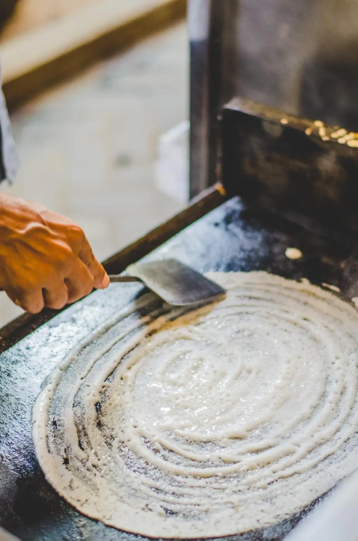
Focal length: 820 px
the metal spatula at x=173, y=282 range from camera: 1040 mm
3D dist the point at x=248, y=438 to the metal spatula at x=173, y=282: 240 mm
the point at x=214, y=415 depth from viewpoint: 905 mm
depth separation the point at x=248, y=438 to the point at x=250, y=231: 252 mm
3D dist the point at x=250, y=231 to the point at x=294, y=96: 257 mm
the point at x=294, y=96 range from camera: 1263 mm
